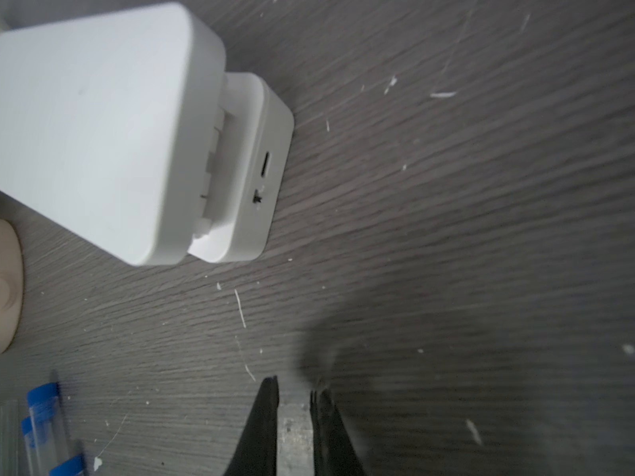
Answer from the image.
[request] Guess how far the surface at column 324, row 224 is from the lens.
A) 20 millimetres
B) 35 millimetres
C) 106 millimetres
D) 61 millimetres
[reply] C)
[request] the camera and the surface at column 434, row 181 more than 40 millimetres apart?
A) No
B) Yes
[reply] B)
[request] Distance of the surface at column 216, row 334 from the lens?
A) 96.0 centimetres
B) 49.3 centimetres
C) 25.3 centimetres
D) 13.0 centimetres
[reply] D)
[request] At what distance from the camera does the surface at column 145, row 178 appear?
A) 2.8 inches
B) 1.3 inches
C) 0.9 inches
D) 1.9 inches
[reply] A)
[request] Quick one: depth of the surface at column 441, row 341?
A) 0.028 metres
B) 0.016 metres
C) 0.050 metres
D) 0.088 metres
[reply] D)
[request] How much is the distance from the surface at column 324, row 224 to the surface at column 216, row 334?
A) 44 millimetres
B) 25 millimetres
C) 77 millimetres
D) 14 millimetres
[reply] C)
